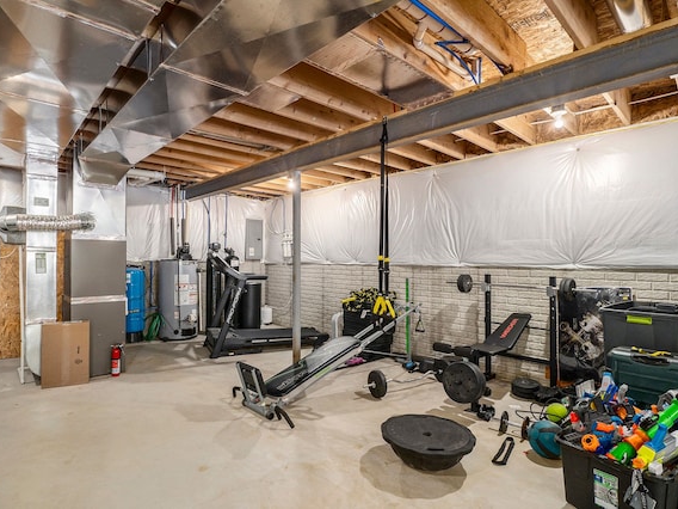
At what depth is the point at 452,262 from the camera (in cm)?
474

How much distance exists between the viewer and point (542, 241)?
159 inches

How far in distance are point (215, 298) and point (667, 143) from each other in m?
6.02

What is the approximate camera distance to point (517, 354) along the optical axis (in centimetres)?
420

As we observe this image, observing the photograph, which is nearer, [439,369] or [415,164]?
[439,369]

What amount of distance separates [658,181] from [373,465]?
10.6 feet

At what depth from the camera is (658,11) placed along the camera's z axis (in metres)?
2.44

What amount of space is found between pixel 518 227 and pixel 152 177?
464cm

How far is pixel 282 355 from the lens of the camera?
5.27 m

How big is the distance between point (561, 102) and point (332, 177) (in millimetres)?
3902

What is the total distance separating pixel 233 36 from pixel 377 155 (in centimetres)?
306

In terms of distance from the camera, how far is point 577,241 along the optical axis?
3818 mm

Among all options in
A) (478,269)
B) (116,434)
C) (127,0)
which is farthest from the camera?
(478,269)

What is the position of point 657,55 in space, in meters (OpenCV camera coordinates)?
(1.60, -1.00, 2.01)

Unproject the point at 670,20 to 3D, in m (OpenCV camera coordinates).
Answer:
(1.61, -1.14, 1.95)

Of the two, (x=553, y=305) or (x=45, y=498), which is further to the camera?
(x=553, y=305)

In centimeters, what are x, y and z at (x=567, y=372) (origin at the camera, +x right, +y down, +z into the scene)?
(207, 106, 359)

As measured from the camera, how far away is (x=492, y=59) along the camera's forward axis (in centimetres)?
242

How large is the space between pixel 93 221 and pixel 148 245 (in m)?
2.27

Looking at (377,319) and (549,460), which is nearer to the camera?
(549,460)

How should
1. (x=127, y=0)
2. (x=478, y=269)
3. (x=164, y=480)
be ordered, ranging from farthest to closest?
(x=478, y=269), (x=164, y=480), (x=127, y=0)

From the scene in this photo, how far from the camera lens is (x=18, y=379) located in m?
3.99

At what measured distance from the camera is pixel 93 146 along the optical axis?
3.30 meters
